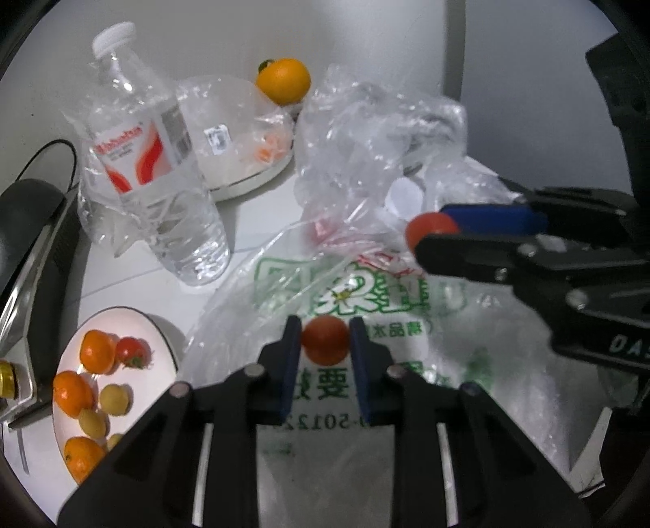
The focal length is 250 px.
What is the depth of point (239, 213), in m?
0.27
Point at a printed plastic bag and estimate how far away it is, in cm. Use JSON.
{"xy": [366, 293], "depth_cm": 19.0}
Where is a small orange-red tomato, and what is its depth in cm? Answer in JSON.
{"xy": [325, 340], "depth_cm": 11.7}
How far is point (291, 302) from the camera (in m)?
0.18
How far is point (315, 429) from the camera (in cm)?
12.8
